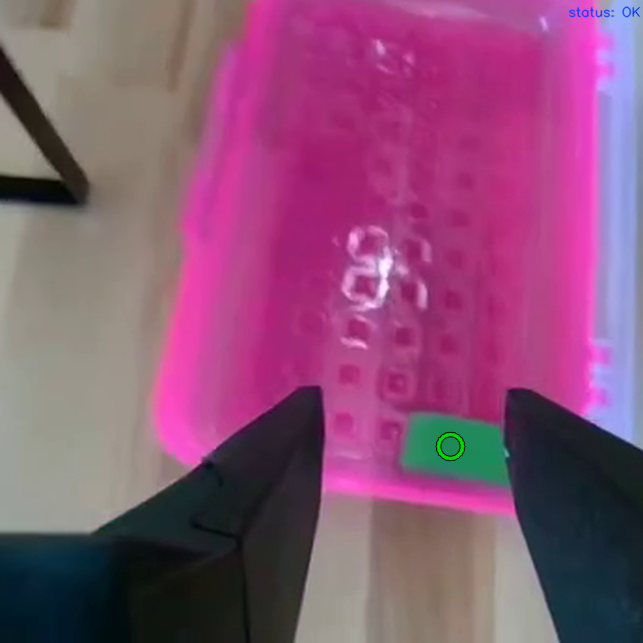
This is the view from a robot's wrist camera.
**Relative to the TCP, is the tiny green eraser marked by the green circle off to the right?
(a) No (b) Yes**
b

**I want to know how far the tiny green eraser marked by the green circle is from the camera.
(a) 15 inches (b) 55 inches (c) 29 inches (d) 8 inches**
d

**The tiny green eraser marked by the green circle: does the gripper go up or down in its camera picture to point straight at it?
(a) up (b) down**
b

